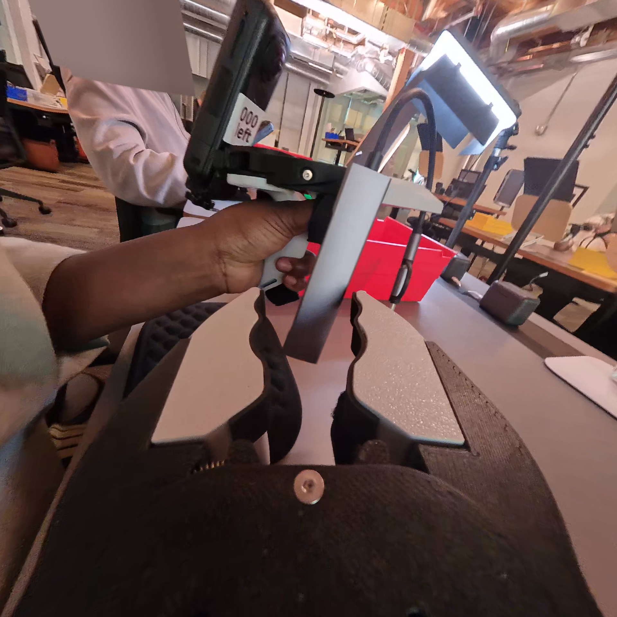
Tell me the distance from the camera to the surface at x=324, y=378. The surface at x=324, y=378 lies at roughly 10.1 inches from the camera.
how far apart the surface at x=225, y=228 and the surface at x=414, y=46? The surface at x=225, y=228 and the surface at x=414, y=46 are 223.5 inches apart.
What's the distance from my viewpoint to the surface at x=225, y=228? In camera coordinates, the surface at x=225, y=228 has a depth of 7.1 inches.
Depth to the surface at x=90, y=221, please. The surface at x=90, y=221 sits 86.6 inches from the camera.
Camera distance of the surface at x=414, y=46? Along the camera's viewing axis, the surface at x=414, y=46 is 154.7 inches out.
